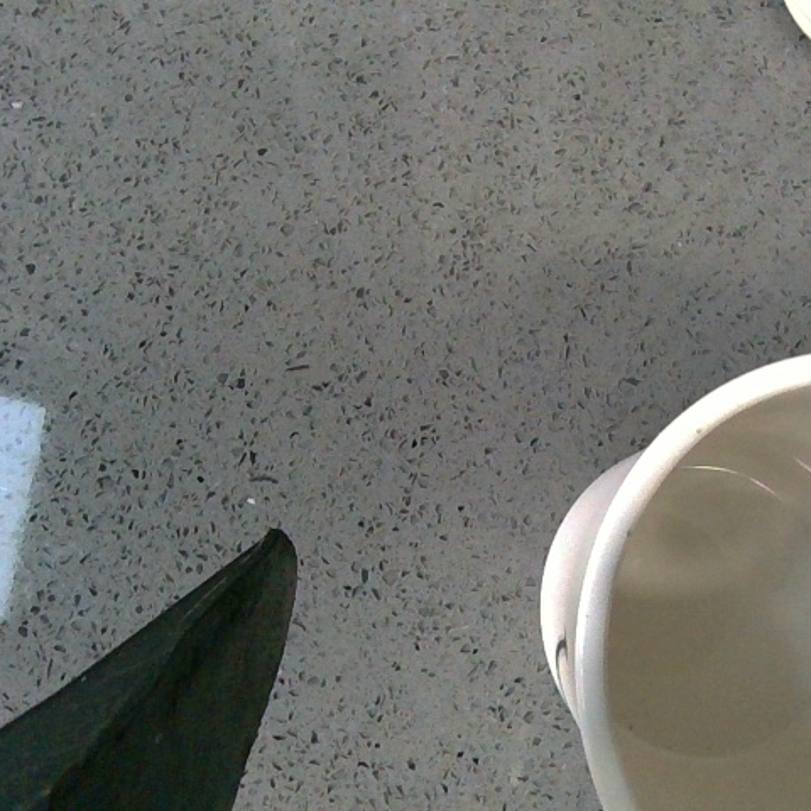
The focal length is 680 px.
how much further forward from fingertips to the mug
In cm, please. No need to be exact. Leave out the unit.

4

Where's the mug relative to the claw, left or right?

right

